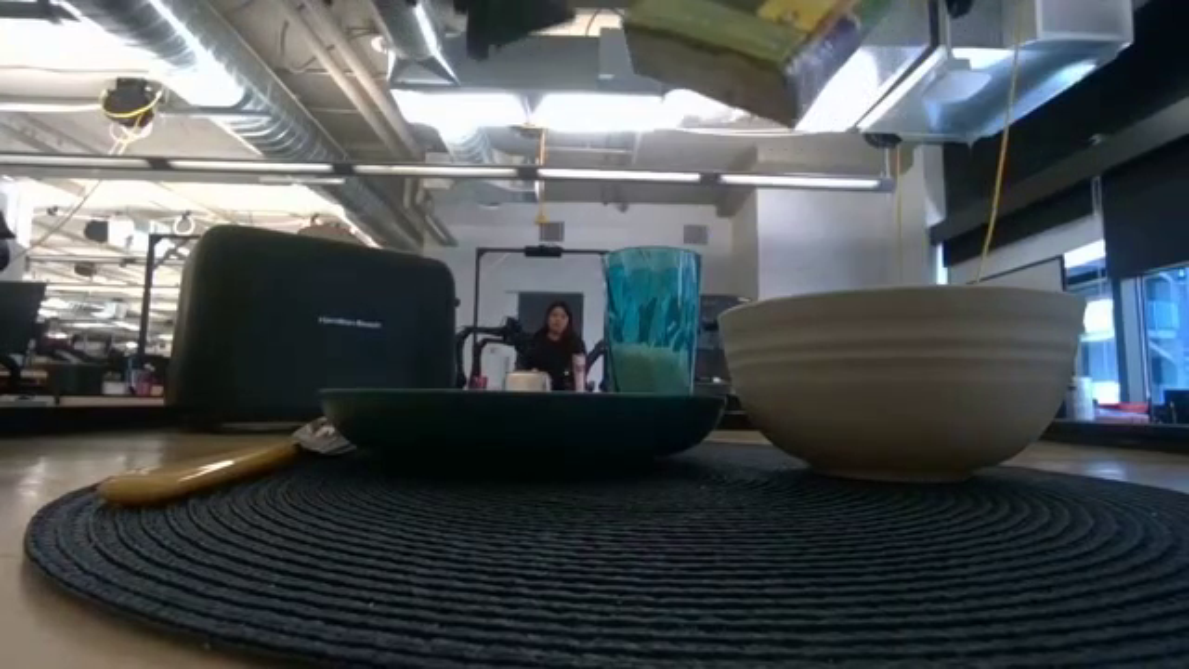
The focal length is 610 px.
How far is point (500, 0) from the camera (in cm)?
55.5
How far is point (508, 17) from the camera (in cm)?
54.9
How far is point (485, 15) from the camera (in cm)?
55.0
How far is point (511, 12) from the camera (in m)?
0.550
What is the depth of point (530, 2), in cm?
55.2
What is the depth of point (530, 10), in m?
0.551
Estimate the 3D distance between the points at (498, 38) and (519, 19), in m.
0.029
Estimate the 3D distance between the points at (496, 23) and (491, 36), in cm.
1.7
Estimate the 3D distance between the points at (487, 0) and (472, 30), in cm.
2.9
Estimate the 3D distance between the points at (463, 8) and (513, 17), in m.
0.050
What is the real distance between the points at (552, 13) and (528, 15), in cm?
2.2
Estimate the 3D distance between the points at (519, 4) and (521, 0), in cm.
0.4
